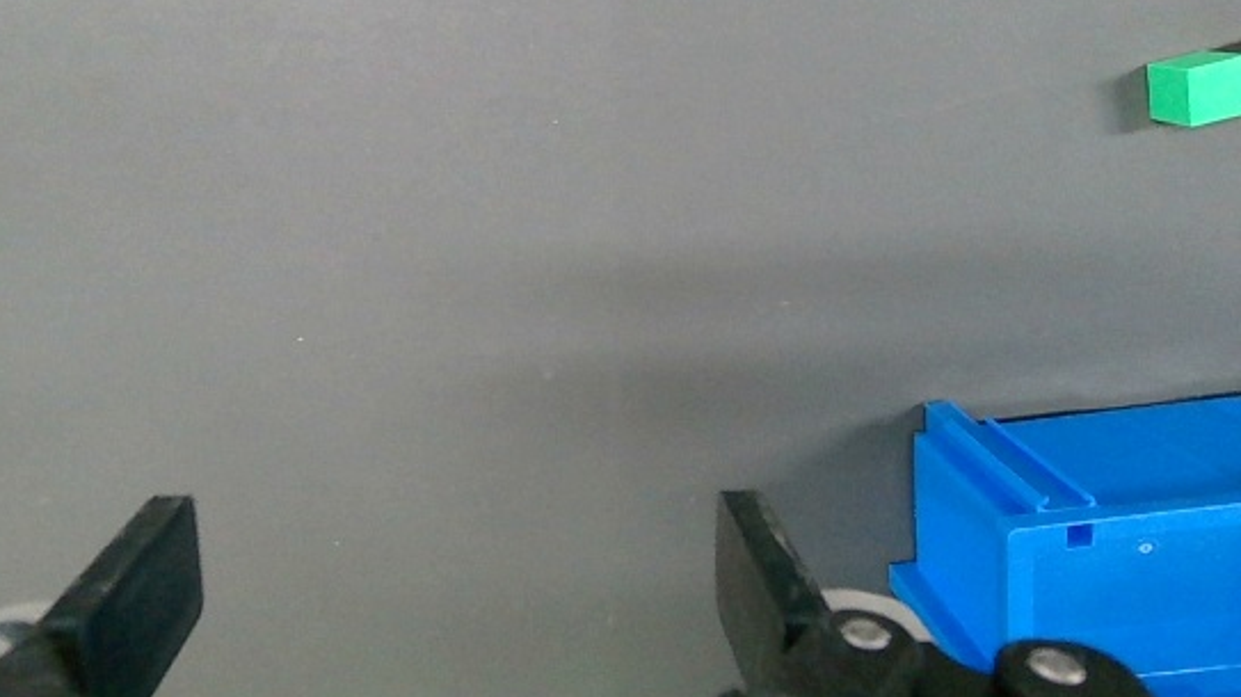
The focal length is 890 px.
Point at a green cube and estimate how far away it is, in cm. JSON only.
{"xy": [1191, 87], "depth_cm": 50.3}
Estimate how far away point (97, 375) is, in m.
0.567
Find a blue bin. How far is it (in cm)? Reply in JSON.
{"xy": [1070, 526], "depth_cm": 42.2}
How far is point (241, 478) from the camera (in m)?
0.582
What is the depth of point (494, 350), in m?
0.566
